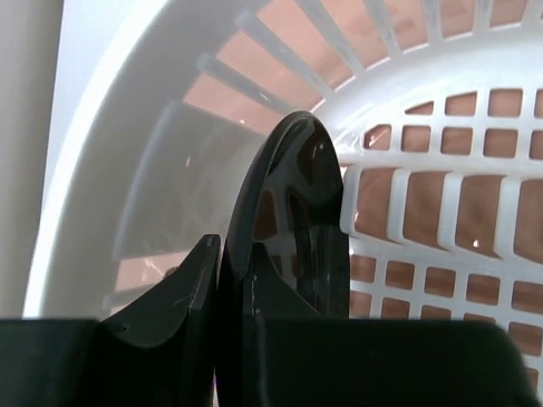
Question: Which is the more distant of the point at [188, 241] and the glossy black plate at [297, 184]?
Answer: the point at [188, 241]

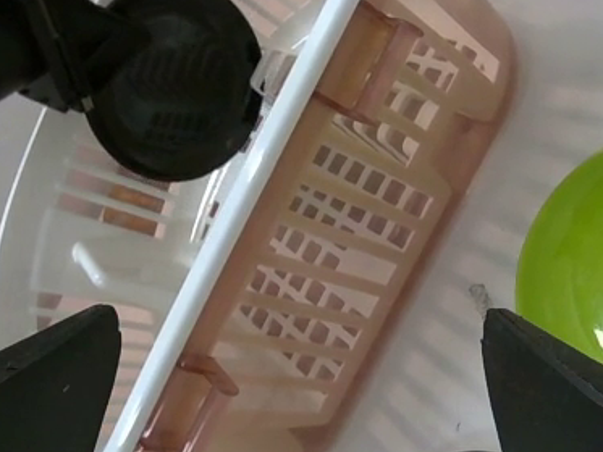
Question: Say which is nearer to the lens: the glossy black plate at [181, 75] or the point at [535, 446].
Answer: the point at [535, 446]

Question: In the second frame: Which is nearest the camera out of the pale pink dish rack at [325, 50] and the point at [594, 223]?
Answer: the pale pink dish rack at [325, 50]

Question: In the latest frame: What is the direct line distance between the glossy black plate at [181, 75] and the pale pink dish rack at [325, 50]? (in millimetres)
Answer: 223 mm

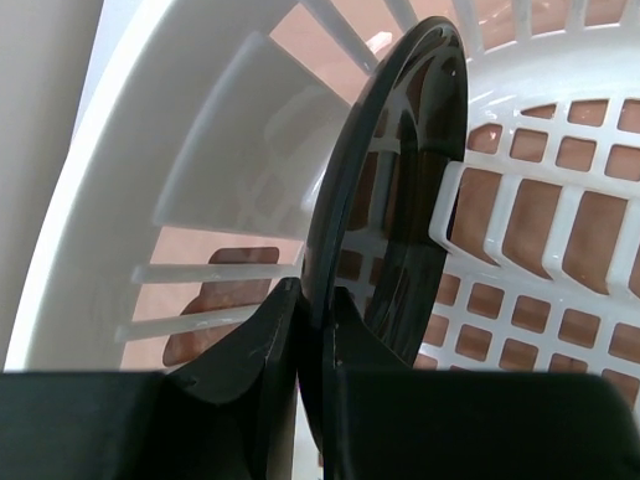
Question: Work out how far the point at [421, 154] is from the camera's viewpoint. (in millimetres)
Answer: 179 mm

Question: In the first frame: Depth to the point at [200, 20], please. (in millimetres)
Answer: 150 mm

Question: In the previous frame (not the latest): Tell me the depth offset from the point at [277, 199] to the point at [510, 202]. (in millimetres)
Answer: 83 mm

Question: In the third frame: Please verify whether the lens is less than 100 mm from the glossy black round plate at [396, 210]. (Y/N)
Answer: N

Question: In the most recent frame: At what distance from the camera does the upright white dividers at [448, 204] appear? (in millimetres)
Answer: 205 mm

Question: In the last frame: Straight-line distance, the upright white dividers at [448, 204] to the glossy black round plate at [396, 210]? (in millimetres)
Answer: 40 mm

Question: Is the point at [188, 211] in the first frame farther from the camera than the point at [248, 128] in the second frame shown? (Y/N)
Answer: N

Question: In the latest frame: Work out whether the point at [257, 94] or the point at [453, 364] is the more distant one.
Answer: the point at [453, 364]

